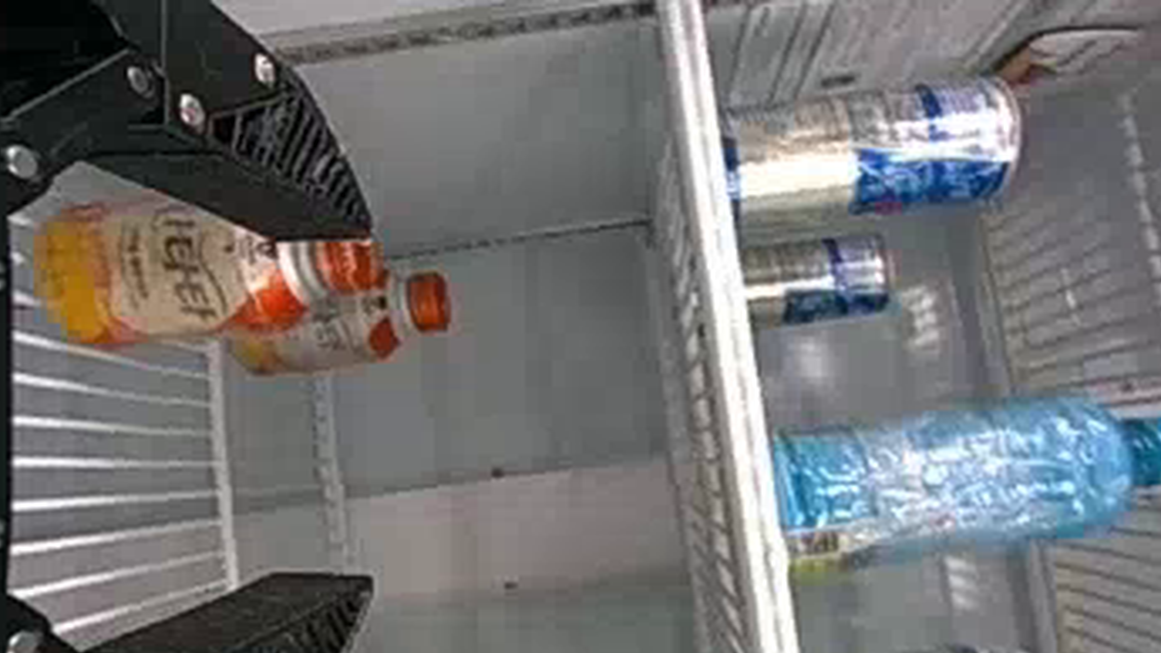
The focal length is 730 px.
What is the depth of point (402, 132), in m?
0.401
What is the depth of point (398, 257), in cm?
59.7
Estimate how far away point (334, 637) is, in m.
0.164
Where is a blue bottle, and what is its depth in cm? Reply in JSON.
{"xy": [1014, 472], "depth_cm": 29.8}
